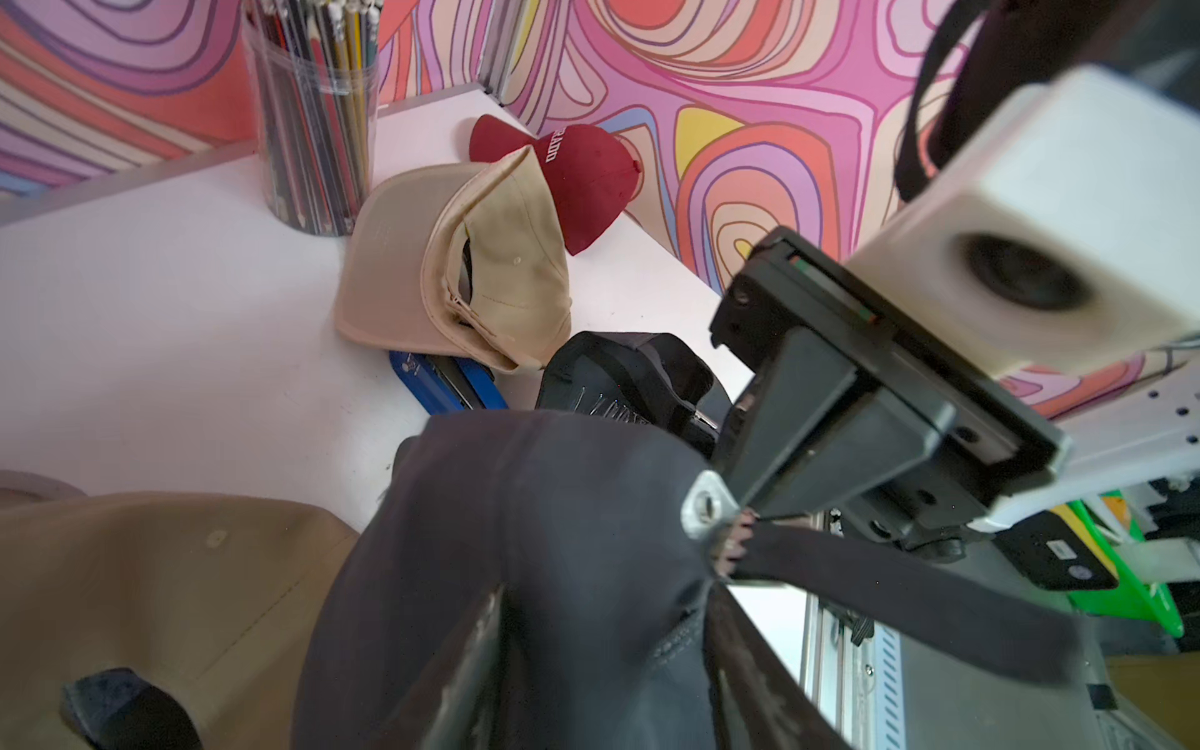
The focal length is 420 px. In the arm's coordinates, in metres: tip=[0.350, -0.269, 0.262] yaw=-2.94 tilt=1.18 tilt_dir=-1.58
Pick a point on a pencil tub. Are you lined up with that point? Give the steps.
Pencil tub: pixel (314, 71)
Where the gripper would land if lowered vertically: (602, 606)
Gap right in the picture ~ -0.175 m
Gap up in the picture ~ 0.311 m
Picture right, in the arm's axes = (cos(yaw), sin(yaw)) = (cos(-2.94), sin(-2.94)) = (-0.980, -0.200)
Picture up, in the arm's axes = (-sin(yaw), cos(yaw)) = (0.200, -0.980)
Move = gap right * picture right + gap up * picture up = -0.175 * (-0.980, -0.200) + 0.311 * (0.200, -0.980) = (0.234, -0.270) m
New position = tip + move = (0.350, -0.269) + (0.234, -0.270) = (0.584, -0.539) m
Distance to move = sqrt(0.234**2 + (-0.270)**2) = 0.357 m
Lined up (within 0.02 m)? 0.357 >= 0.02, so no
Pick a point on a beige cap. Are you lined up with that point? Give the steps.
Beige cap: pixel (402, 308)
Where the gripper would land if lowered vertically: (602, 606)
Gap right in the picture ~ -0.084 m
Gap up in the picture ~ 0.237 m
Picture right, in the arm's axes = (cos(yaw), sin(yaw)) = (cos(-2.94), sin(-2.94)) = (-0.980, -0.200)
Picture up, in the arm's axes = (-sin(yaw), cos(yaw)) = (0.200, -0.980)
Move = gap right * picture right + gap up * picture up = -0.084 * (-0.980, -0.200) + 0.237 * (0.200, -0.980) = (0.130, -0.215) m
New position = tip + move = (0.350, -0.269) + (0.130, -0.215) = (0.480, -0.484) m
Distance to move = sqrt(0.130**2 + (-0.215)**2) = 0.251 m
Lined up (within 0.02 m)? 0.251 >= 0.02, so no
